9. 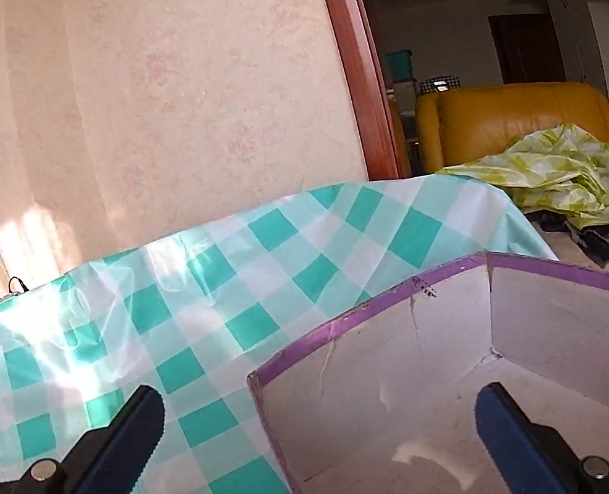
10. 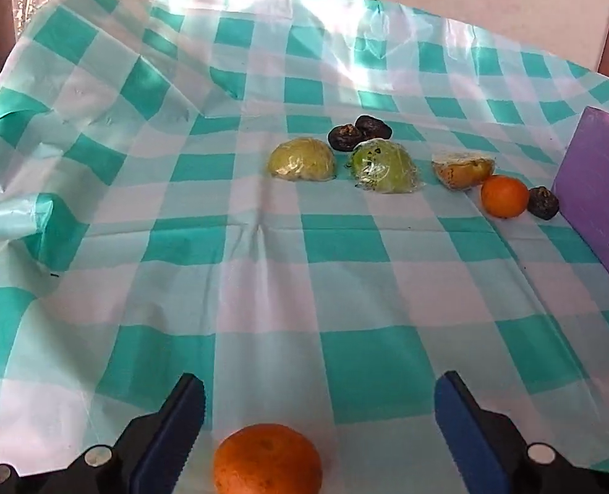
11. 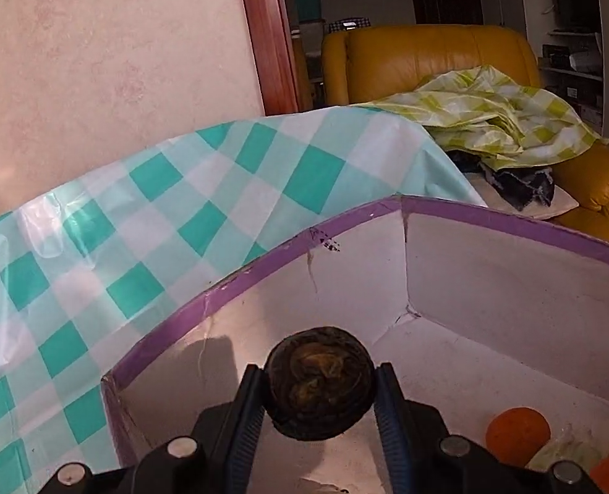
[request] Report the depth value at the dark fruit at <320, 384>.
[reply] 10.4 centimeters
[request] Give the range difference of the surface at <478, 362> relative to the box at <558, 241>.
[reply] 6.1 centimeters
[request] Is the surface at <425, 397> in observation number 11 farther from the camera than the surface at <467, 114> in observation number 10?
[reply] No
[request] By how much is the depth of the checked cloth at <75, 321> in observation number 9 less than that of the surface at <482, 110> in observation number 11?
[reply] 45.7 centimeters
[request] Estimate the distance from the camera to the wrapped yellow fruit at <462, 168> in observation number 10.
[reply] 31.5 centimeters
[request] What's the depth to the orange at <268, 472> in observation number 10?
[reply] 11.5 centimeters
